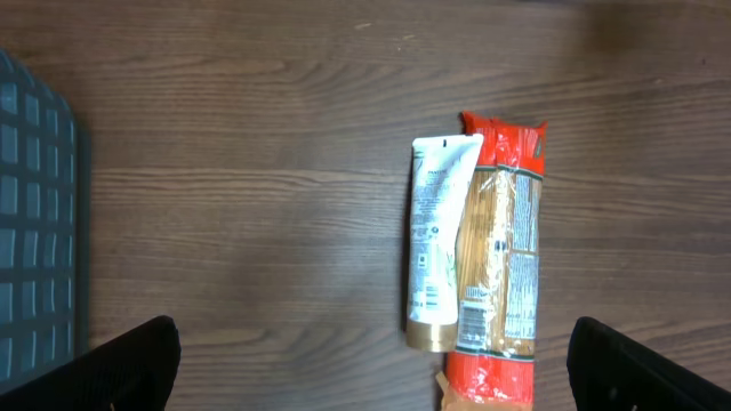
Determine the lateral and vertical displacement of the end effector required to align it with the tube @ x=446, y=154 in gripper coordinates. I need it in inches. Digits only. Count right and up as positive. (3.1, -1.8)
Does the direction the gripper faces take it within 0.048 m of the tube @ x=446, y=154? Nope
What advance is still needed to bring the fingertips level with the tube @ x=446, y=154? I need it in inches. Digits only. 11.3
